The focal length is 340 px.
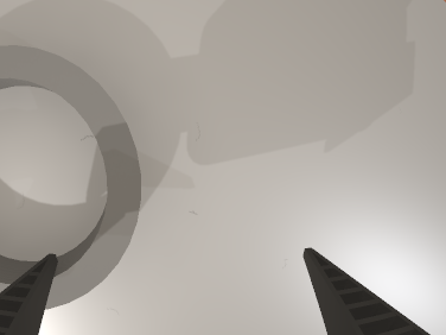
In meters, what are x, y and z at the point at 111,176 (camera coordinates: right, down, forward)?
(-0.038, 0.003, 0.111)

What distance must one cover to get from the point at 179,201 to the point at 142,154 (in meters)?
0.026

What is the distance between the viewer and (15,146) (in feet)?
0.394

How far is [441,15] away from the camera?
0.183 meters

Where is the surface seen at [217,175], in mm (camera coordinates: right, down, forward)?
(-2, 3, 147)

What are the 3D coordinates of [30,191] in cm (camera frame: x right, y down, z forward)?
(-7.9, 1.1, 12.4)

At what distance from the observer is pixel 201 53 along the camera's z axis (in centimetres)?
13.9

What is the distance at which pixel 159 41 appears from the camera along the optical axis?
0.436ft

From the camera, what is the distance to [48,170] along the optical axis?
0.412 ft

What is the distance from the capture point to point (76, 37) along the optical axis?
4.82 inches

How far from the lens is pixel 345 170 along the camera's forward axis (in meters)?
0.168

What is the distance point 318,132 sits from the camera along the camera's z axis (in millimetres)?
160

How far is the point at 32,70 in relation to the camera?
0.322 ft
